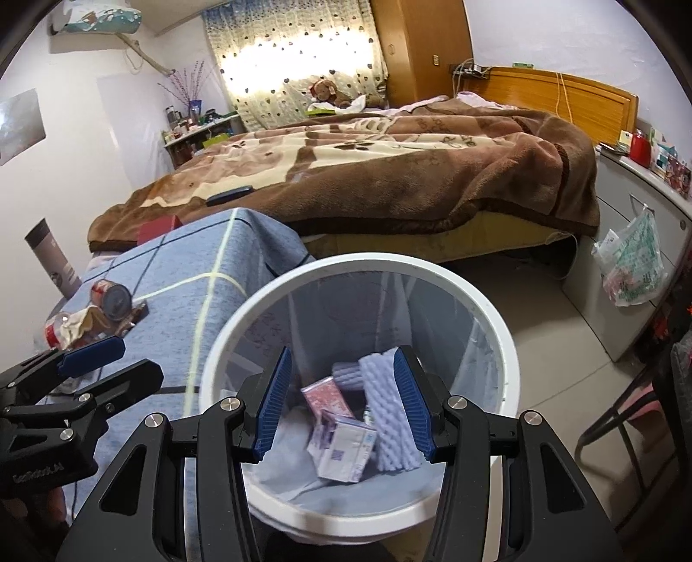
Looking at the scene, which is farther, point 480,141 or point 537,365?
point 480,141

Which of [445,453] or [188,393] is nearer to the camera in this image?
[445,453]

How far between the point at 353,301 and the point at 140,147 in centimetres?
227.6

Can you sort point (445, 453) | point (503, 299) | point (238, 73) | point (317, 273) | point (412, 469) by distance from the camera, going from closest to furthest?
1. point (445, 453)
2. point (412, 469)
3. point (317, 273)
4. point (503, 299)
5. point (238, 73)

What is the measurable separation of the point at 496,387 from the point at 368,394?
10.9cm

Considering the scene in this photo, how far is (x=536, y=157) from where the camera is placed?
48.5 cm

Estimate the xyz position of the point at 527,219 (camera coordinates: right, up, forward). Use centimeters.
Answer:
(50.5, 18.2, 57.0)

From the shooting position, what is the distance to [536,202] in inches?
21.03

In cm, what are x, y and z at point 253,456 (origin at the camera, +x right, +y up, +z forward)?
(-2.5, -4.9, 6.3)

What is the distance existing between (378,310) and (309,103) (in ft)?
8.413

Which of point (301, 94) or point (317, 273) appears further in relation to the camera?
point (301, 94)

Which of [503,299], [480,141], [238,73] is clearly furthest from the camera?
[238,73]

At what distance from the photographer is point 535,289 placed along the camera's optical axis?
0.782 metres

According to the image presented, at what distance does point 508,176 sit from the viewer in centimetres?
51.3

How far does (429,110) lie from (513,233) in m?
1.157

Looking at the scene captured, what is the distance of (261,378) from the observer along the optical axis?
0.303 ft

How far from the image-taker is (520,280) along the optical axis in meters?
0.829

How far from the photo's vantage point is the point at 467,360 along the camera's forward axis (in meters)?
0.207

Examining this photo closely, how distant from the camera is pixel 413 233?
57.4 centimetres

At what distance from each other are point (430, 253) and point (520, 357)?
0.418 m

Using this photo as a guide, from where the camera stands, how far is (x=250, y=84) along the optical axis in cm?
184.8

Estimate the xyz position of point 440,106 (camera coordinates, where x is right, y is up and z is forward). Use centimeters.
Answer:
(61.7, 109.9, 126.0)

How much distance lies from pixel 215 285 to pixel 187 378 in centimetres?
12.0
